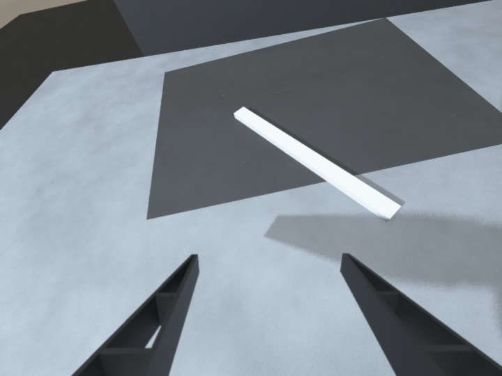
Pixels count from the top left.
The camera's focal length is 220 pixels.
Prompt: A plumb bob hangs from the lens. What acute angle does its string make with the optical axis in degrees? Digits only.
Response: 34

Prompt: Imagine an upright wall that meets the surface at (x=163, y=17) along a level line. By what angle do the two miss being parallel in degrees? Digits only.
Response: 0

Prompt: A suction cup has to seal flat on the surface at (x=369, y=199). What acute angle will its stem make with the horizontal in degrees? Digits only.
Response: 89

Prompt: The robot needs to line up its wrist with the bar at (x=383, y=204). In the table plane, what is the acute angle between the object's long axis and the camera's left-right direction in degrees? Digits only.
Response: 49

